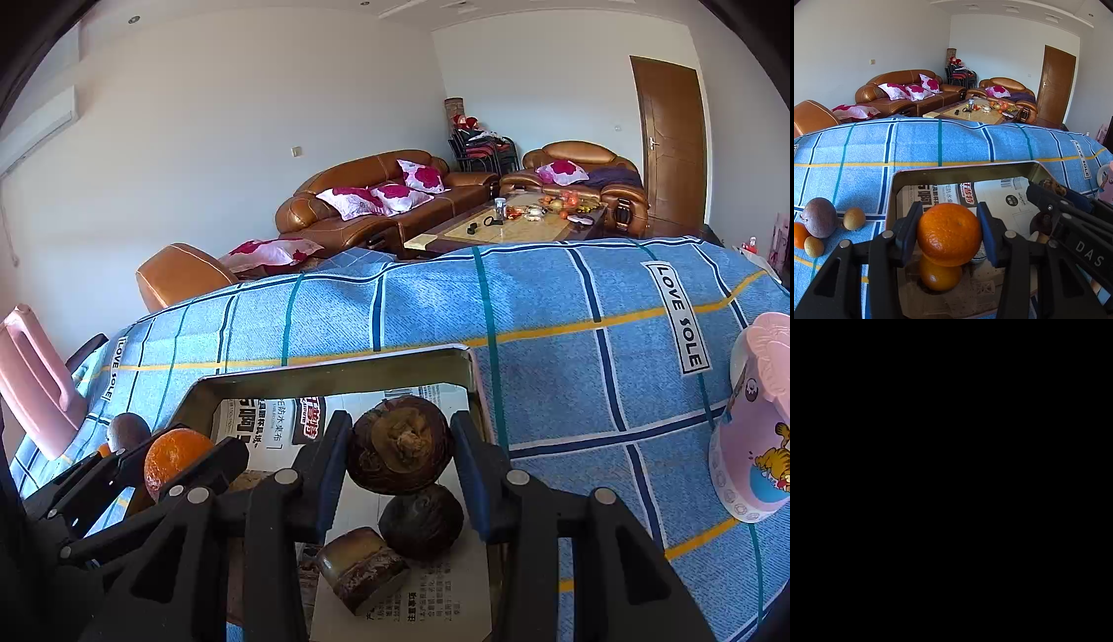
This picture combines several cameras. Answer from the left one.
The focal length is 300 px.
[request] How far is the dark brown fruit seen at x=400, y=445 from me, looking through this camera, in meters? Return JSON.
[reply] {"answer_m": 0.100}
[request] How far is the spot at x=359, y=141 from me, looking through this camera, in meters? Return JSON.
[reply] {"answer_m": 2.557}
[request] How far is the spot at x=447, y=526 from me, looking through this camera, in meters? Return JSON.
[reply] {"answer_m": 0.107}
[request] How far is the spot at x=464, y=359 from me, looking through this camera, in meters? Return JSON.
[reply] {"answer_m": 0.169}
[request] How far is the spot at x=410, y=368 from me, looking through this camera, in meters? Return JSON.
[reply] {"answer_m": 0.182}
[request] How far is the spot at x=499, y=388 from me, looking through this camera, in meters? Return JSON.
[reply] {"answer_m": 0.181}
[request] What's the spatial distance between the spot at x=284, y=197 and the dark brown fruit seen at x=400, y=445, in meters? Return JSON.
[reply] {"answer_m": 2.634}
